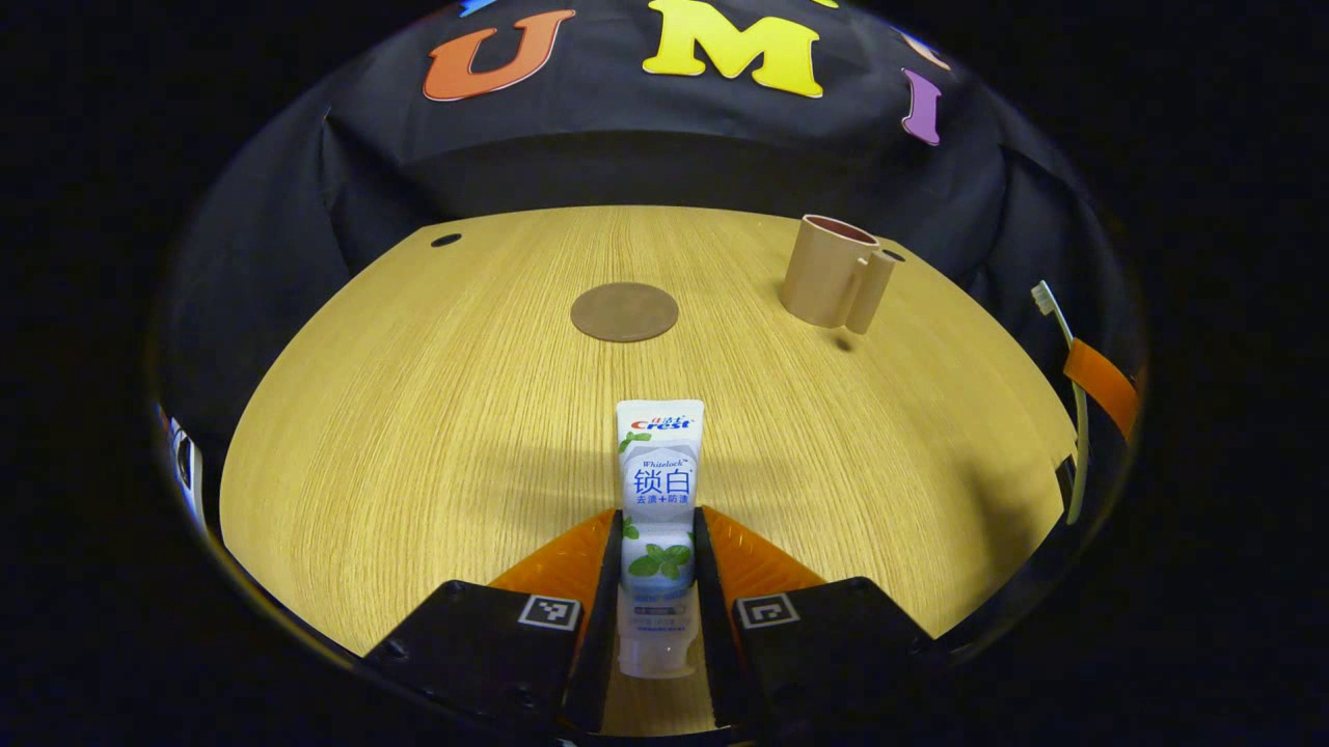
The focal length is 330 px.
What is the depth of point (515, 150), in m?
0.394
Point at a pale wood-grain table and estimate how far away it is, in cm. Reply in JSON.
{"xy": [415, 415], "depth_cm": 19.0}
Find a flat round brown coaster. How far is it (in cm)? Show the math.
Location: (623, 311)
Edge pixels: (570, 312), (678, 312)
Size in the image = 678 - 570 = 108 px
Actual size ≈ 9.5 cm
Depth = focal length × actual size / size in the image = 330 × 9.5 / 108 = 29.0 cm
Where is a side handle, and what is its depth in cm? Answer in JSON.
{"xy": [870, 294], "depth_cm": 22.0}
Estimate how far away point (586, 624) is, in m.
0.061
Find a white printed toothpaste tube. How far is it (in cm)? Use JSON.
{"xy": [658, 488], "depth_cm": 12.9}
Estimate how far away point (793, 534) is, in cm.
15.2
